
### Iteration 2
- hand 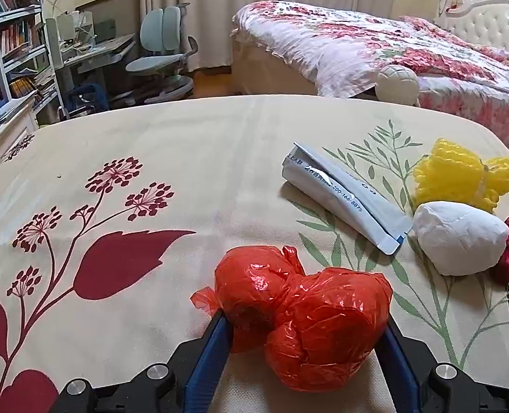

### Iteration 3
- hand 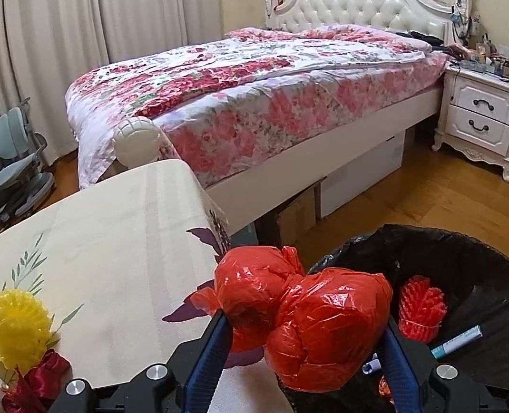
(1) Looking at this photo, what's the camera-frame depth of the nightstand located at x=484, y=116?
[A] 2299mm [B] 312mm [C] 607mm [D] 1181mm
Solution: D
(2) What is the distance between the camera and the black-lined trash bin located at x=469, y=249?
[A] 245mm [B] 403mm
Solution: A
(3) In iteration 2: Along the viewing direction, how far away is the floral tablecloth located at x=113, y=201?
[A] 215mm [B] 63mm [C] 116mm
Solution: A
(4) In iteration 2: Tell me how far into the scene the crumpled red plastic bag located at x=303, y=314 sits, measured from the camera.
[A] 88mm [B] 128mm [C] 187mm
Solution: A
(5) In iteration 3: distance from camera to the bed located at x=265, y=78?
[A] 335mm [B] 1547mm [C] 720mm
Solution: C
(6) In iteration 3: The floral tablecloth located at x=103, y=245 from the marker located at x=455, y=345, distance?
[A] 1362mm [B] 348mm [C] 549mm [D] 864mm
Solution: B
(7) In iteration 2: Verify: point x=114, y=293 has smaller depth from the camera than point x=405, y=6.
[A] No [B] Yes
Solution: B
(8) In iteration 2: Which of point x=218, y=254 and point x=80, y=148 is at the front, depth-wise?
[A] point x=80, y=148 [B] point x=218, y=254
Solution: B
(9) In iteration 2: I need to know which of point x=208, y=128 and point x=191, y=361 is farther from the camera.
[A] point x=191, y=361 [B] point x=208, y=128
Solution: B
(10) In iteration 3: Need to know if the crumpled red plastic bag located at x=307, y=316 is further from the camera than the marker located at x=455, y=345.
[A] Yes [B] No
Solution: B
